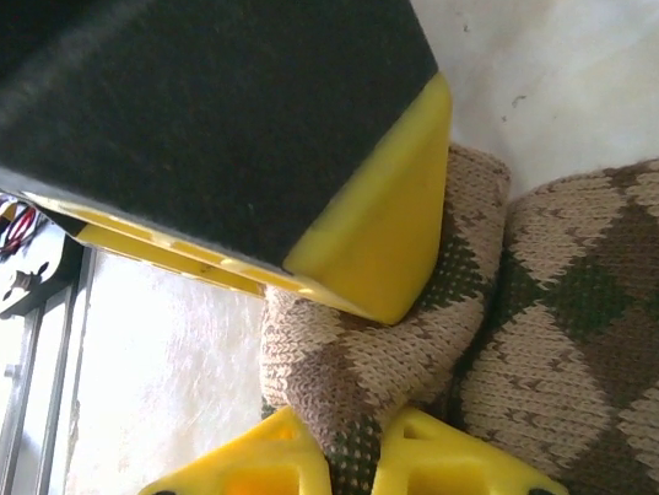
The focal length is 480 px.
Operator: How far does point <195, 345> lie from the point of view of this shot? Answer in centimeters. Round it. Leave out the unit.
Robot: 16
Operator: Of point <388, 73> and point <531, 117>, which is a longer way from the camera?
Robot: point <531, 117>
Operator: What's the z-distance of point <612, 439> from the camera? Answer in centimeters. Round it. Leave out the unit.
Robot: 8
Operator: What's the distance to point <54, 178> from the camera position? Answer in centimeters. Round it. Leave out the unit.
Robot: 4
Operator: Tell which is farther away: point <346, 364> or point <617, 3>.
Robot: point <617, 3>
